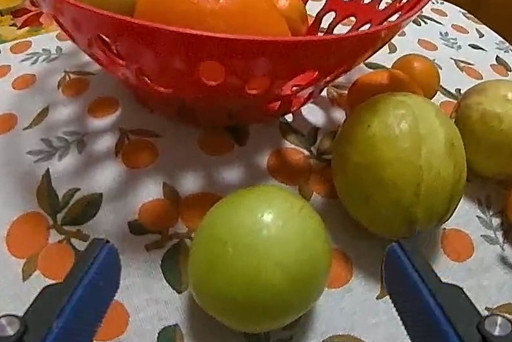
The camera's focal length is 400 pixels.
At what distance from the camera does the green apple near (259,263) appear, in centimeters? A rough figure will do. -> 12cm
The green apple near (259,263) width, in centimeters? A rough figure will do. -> 5cm
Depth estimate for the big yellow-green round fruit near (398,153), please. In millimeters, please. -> 148mm
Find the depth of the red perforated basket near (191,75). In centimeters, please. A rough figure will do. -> 15cm
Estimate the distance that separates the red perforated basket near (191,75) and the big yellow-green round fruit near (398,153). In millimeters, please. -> 86mm
